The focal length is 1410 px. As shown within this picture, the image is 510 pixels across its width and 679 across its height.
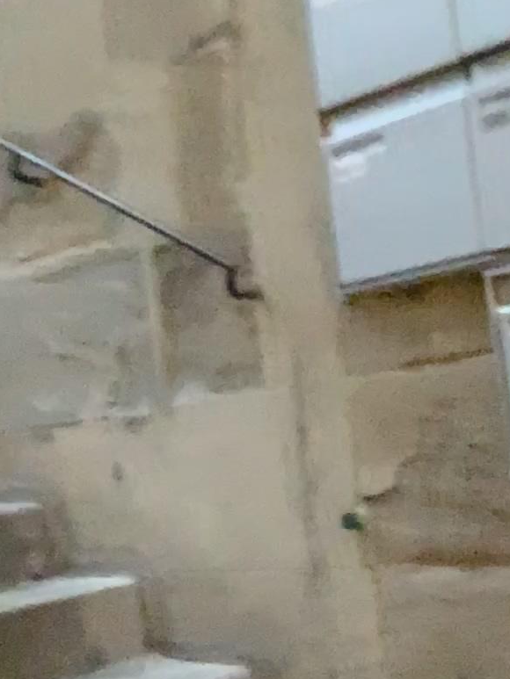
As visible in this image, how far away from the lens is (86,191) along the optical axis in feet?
9.72

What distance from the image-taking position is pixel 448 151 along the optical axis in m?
2.24

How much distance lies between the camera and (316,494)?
2484mm

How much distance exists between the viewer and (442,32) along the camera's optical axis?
2.25 m

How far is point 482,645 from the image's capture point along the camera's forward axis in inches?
88.8

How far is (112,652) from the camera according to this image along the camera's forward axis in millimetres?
2689

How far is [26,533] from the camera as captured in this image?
2.90 meters

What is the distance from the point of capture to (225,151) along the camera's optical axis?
2.66m

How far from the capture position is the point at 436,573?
2320mm

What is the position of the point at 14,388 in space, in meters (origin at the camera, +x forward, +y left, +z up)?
(3.19, 0.55, -0.11)

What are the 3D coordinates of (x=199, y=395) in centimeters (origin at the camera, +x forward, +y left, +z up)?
(272, 11, -11)
